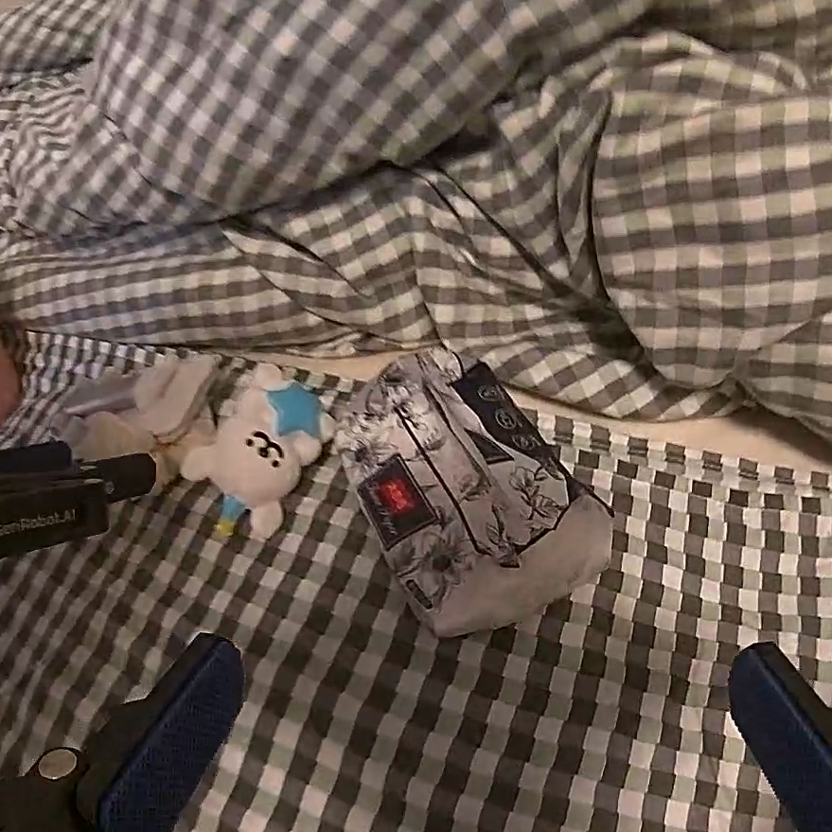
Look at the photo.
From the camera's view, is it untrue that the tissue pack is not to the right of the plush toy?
Yes.

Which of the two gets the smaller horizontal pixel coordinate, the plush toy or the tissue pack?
The plush toy.

